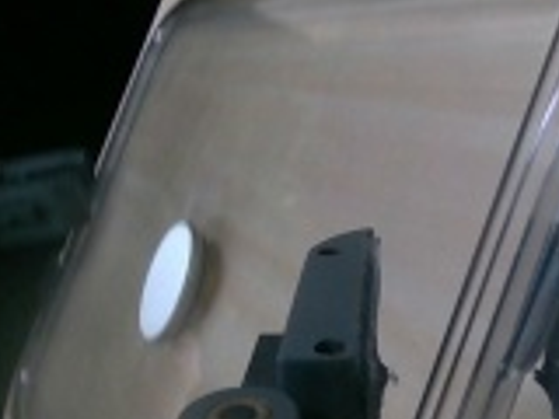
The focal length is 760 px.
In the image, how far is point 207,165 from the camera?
269 millimetres

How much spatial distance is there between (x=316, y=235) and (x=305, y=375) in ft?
0.38

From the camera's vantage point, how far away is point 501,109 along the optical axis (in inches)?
5.12

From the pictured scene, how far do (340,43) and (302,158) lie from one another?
3.4 centimetres

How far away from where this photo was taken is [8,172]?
0.37 metres

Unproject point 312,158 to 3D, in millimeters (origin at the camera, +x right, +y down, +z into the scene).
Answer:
(9, -13, 203)

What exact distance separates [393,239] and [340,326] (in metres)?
0.08

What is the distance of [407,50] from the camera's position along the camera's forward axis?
0.18 m

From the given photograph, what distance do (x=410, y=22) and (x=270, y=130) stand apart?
0.07m

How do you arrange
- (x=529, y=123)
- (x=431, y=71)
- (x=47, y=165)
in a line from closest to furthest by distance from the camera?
1. (x=529, y=123)
2. (x=431, y=71)
3. (x=47, y=165)

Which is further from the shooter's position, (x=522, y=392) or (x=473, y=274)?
(x=473, y=274)

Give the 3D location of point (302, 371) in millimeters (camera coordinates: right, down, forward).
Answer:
(2, 16, 72)

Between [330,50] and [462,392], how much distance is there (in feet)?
0.43

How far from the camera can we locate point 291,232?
0.20m

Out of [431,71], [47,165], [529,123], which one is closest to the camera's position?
[529,123]

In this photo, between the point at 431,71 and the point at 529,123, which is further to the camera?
the point at 431,71

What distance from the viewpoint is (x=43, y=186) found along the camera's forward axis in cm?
35.1

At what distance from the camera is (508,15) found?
5.63 inches

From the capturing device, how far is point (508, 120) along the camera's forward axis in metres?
0.12

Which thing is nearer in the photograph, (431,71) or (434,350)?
(434,350)

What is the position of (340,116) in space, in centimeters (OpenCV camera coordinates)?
(1.6, -2.4, 19.7)

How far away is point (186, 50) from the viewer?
0.34 meters

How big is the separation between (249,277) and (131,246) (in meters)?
0.12
